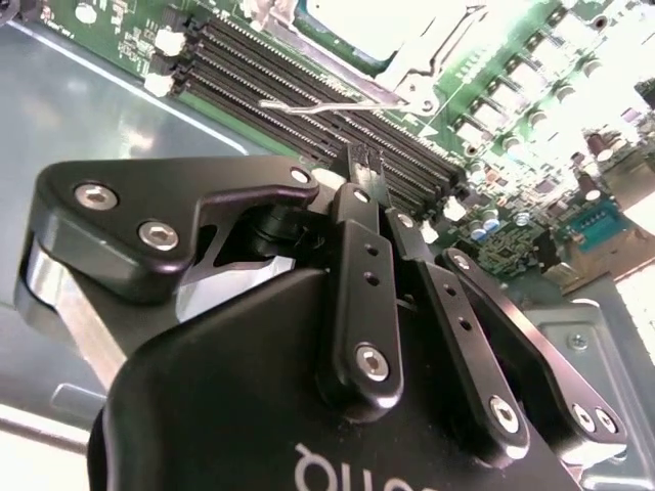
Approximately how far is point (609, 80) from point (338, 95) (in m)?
0.113

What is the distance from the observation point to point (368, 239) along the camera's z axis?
10.3cm

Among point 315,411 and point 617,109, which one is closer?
point 315,411

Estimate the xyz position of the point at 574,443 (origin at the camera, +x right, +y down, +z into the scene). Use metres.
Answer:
(0.053, 0.043, 0.085)

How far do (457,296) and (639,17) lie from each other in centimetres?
13.6

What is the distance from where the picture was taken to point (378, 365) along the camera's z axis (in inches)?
2.73

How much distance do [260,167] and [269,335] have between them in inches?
2.10

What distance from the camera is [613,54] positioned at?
159 millimetres

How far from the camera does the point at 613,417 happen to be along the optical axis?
0.096 metres

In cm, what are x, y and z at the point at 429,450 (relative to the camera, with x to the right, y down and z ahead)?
(1.8, 3.5, 6.8)

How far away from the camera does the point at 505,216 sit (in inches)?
8.73

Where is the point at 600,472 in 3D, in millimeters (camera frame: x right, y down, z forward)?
(100, 83, 145)

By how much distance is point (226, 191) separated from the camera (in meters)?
0.094

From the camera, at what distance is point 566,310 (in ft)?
0.636

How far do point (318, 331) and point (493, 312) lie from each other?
0.059m

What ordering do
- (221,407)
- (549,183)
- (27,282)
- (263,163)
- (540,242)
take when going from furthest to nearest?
(540,242) > (549,183) > (263,163) > (27,282) > (221,407)

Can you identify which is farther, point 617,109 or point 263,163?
point 617,109

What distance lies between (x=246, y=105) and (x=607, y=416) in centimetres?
18.0

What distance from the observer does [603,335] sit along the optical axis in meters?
0.181

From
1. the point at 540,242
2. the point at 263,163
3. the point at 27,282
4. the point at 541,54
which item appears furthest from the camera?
the point at 540,242

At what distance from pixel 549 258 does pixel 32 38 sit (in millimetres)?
269

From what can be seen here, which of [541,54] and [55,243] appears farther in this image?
[541,54]

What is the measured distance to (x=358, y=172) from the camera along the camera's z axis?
14.9cm
